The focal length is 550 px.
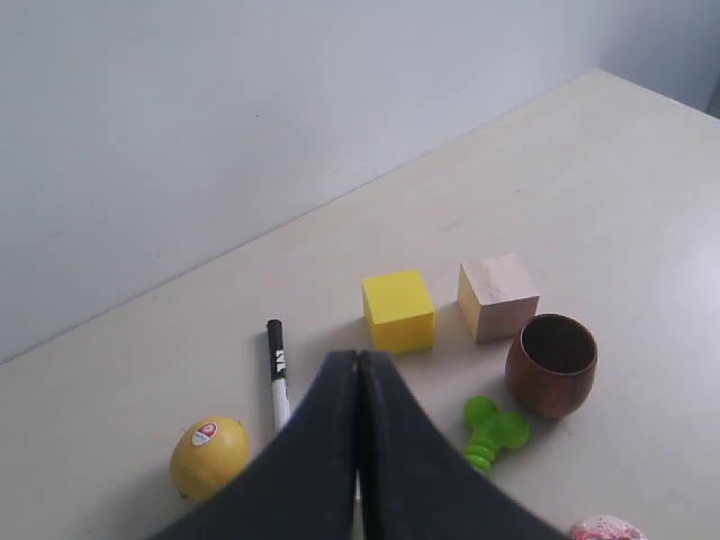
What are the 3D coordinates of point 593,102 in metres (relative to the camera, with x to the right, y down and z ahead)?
(0.381, -0.230, 0.902)

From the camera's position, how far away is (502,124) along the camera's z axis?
87.4cm

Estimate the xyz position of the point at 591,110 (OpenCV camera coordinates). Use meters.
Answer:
(0.371, -0.213, 0.886)

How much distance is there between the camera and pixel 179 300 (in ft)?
2.127

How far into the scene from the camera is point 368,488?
0.293 feet

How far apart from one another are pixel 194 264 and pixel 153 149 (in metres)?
0.169

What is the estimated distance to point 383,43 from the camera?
66.2 centimetres

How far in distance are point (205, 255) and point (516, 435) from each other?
0.412 metres

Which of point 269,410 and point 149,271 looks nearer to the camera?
point 269,410

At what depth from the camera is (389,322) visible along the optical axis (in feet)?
1.759

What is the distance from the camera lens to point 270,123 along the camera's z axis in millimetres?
630

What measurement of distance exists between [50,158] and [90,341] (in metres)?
0.214

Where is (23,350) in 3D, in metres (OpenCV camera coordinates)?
(-0.362, 0.114, 0.605)

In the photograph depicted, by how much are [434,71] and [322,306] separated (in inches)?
13.92

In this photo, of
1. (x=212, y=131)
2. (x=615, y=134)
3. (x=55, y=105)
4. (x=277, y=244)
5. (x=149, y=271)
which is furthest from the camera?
(x=615, y=134)

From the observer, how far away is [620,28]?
956 mm

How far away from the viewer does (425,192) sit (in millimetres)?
763

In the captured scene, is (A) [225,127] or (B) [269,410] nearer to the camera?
(B) [269,410]

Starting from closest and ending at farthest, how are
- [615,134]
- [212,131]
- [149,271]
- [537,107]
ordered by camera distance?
[212,131] → [149,271] → [615,134] → [537,107]

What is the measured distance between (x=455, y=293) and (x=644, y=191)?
12.32 inches

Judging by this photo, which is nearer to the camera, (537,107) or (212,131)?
(212,131)

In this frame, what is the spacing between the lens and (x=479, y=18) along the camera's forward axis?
73.6 cm

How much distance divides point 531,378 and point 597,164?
16.71 inches
